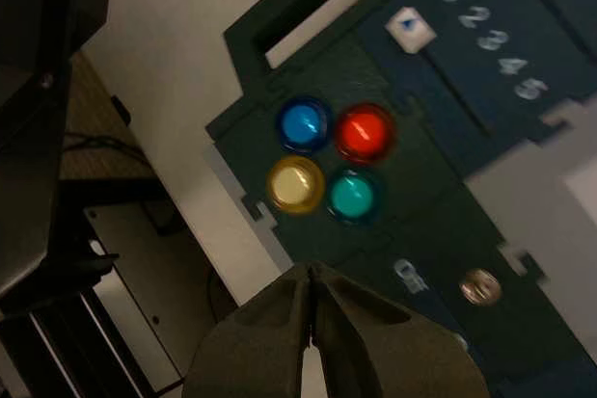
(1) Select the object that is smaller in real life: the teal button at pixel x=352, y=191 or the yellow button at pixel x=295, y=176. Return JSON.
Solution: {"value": "teal button"}
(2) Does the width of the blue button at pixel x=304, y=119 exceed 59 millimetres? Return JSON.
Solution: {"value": false}
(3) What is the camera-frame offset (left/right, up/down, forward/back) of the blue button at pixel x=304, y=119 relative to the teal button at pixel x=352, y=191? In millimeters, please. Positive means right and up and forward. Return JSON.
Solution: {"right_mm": -25, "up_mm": 38, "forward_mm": 5}
